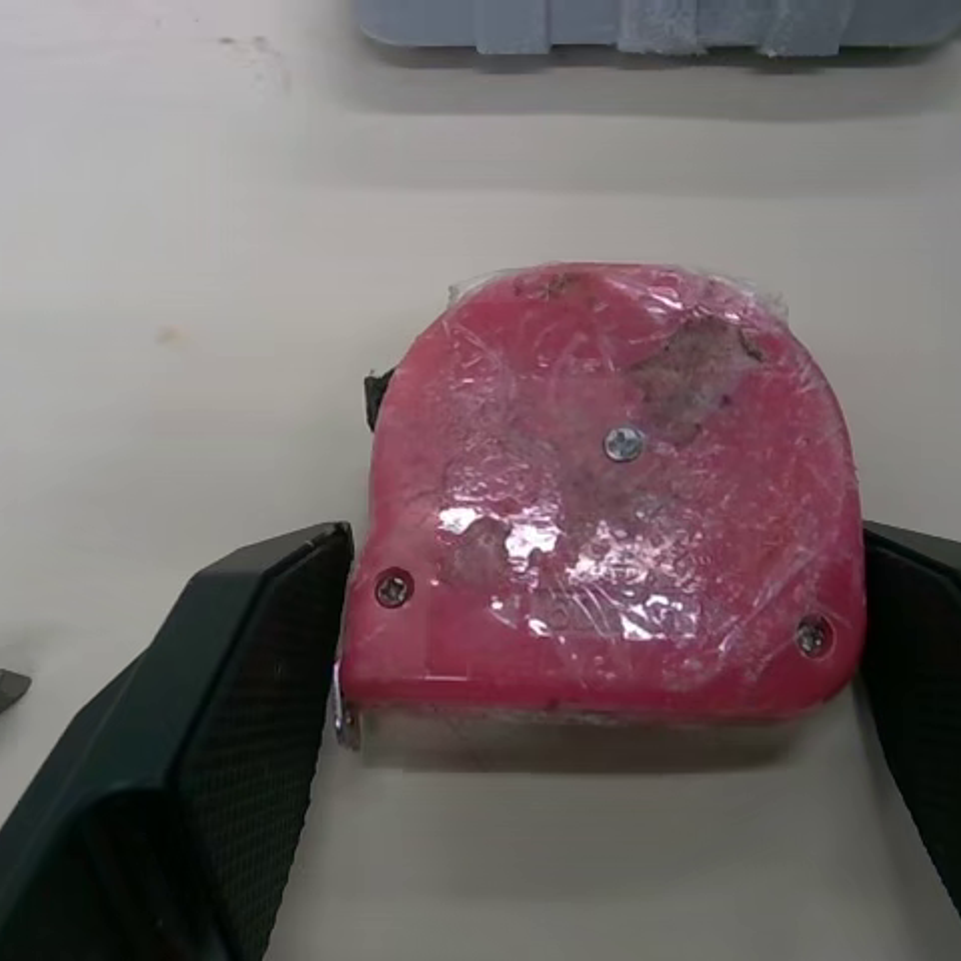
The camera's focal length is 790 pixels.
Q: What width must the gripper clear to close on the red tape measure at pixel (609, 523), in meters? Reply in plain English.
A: The red tape measure at pixel (609, 523) is approximately 0.05m in width.
